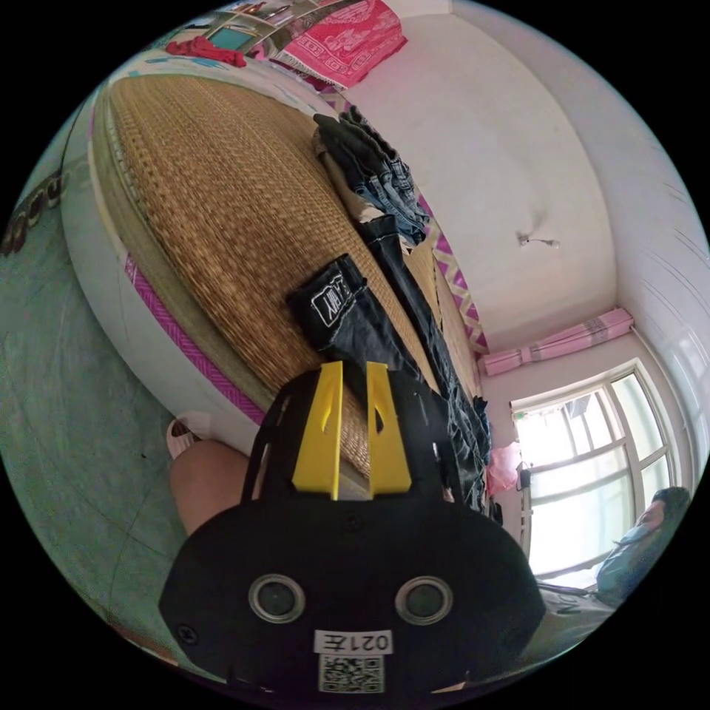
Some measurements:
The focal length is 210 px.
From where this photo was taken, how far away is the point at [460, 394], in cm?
75.6
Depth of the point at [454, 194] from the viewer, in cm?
142.5
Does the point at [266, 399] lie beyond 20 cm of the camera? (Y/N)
N.
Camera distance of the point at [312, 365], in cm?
16.8
